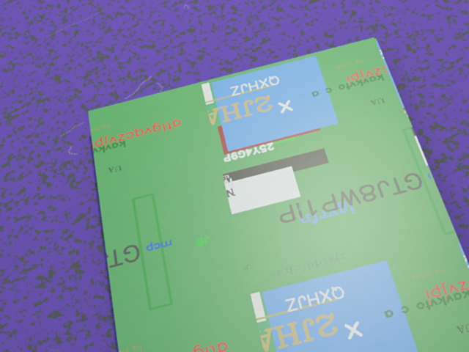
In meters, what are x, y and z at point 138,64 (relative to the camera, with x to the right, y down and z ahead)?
(-0.054, -0.062, 0.581)

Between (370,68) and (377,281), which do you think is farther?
(370,68)

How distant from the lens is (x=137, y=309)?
462 mm

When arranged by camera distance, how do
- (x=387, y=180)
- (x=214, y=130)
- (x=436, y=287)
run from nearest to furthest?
(x=436, y=287) < (x=387, y=180) < (x=214, y=130)

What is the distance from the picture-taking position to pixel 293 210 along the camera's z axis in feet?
1.581

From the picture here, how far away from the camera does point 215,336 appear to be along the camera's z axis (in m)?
0.447

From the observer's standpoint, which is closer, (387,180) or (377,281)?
(377,281)

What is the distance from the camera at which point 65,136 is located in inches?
21.84

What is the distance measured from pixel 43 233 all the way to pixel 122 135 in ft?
0.209

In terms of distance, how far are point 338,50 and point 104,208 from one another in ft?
0.486

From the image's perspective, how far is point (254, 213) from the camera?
485 millimetres

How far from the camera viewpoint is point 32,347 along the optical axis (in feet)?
1.555

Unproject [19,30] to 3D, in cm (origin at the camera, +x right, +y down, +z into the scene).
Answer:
(-12.7, -8.6, 61.7)

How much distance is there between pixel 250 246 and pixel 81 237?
0.295ft

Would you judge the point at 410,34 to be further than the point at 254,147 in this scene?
Yes

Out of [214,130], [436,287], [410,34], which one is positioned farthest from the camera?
[410,34]

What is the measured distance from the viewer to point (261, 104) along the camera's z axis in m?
0.528

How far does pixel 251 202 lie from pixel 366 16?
146mm

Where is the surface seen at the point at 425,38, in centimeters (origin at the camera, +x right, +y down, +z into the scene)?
(10.2, -7.3, 55.5)

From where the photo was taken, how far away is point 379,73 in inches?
20.76

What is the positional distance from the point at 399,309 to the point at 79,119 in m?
0.214

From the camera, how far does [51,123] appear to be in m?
0.563

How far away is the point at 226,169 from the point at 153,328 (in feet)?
0.300
